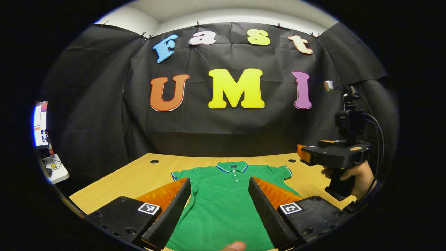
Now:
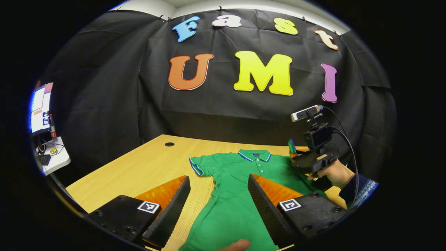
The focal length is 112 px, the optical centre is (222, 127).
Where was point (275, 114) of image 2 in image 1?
[249, 127]
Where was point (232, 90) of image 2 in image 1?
[207, 108]
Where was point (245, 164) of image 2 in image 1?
[221, 175]
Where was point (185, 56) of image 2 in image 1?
[164, 77]
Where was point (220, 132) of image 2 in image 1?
[199, 149]
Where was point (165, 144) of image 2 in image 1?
[150, 161]
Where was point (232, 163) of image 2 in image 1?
[209, 175]
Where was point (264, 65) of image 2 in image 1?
[236, 81]
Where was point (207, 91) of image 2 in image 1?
[185, 111]
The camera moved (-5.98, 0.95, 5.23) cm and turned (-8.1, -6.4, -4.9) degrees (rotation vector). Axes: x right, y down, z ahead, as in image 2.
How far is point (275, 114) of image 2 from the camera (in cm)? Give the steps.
Same point in image 1: (249, 127)
Lens distortion: too large to triangulate
Depth ≈ 54.5 cm
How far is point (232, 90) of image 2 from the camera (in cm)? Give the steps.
Same point in image 1: (207, 108)
Lens distortion: too large to triangulate
Depth ≈ 55.8 cm
